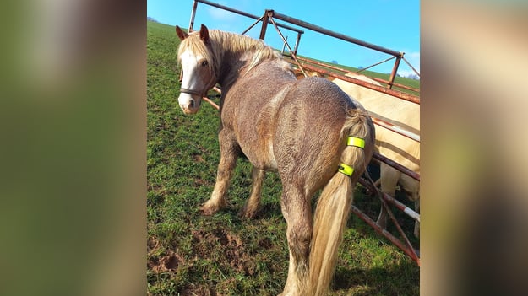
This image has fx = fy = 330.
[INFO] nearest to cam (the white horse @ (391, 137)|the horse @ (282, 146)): horse
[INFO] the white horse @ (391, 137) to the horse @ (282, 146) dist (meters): 1.596
